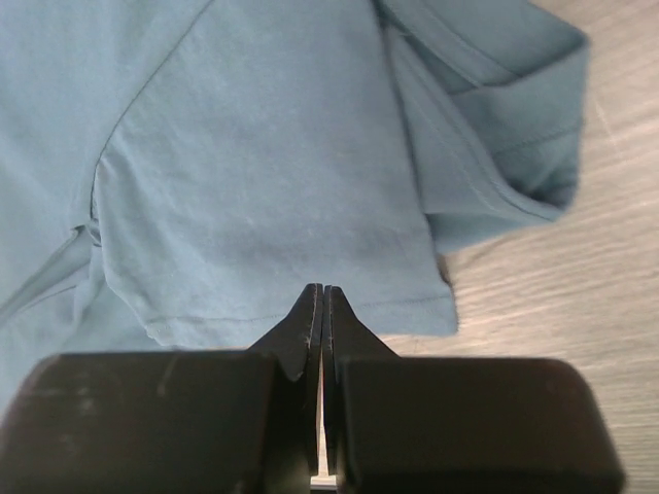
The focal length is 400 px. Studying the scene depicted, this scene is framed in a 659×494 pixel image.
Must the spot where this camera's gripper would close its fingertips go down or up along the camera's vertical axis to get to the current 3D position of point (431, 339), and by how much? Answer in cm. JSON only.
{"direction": "down", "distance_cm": 3.1}

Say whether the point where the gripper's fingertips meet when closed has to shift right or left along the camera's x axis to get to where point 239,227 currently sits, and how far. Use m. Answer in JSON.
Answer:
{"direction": "left", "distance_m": 0.050}

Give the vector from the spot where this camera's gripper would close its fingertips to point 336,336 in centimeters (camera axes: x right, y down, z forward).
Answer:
(0.4, 0.3, -5.5)

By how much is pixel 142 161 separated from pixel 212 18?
0.09 m

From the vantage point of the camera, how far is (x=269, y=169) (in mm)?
208

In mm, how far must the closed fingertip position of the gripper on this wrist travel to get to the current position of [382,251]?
60

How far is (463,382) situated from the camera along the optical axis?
3.3 cm

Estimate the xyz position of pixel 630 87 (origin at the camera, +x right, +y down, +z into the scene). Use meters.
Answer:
(0.105, -0.056, 0.140)

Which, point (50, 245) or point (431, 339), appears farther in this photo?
point (50, 245)

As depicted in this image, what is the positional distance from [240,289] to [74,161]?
139mm

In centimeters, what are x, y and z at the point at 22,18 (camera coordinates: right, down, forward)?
(-17.8, -13.2, 23.1)

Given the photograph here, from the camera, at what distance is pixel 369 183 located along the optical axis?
188mm

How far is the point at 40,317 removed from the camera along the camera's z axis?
355mm

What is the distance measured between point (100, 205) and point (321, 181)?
156mm

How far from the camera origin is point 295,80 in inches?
7.24

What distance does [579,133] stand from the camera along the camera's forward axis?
14.4 cm

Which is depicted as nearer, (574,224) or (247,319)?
(574,224)

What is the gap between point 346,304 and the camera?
12.1 centimetres

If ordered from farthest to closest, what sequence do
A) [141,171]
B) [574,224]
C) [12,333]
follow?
[12,333], [141,171], [574,224]

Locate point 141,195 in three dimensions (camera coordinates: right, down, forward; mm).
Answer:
(-117, -32, 247)

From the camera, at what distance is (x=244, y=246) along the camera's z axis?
234 millimetres

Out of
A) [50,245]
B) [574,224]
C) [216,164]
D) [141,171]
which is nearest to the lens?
[574,224]

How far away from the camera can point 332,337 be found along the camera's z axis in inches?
3.72

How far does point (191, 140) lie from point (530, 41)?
167mm

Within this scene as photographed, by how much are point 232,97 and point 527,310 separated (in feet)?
0.57

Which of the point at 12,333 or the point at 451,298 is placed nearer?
the point at 451,298

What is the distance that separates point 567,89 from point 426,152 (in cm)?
5.4
